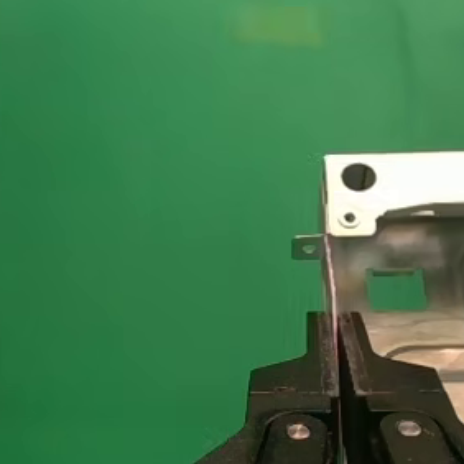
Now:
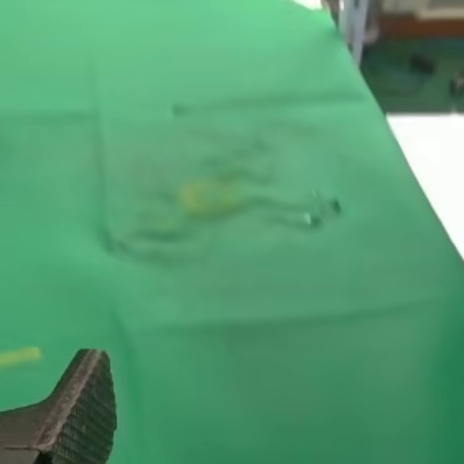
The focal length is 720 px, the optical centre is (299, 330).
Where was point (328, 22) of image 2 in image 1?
out of view
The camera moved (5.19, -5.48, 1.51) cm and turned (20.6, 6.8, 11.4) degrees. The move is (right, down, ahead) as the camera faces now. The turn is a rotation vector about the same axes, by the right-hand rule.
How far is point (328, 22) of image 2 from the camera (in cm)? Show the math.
Match in image 1: out of view, so can't triangulate
Depth ≈ 78.2 cm
